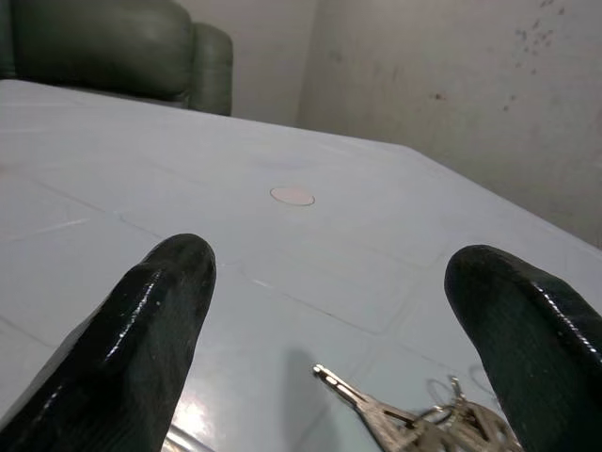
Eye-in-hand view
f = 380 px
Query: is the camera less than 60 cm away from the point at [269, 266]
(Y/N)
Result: Y
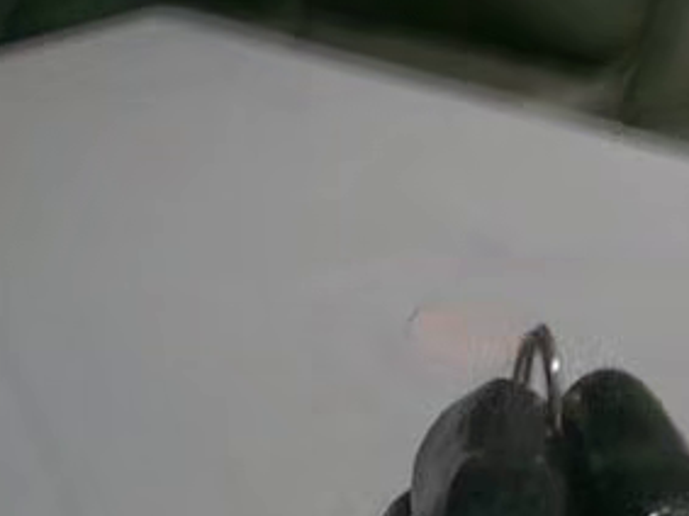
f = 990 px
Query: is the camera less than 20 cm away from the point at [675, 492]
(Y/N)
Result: Y
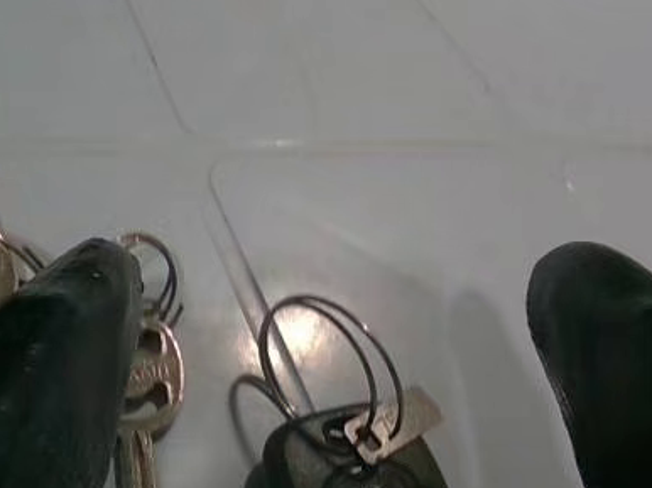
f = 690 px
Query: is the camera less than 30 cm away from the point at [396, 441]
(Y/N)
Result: Y
